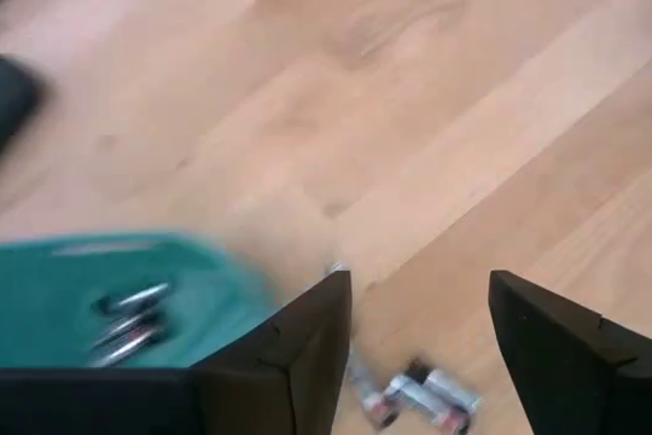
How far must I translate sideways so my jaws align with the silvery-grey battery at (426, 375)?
1.3 centimetres to the right
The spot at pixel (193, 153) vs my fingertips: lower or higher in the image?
higher
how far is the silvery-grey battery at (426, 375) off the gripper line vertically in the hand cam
9.5 centimetres down
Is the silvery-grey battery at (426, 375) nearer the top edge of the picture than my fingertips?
no
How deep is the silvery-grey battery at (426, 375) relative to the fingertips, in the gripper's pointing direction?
~7.4 centimetres
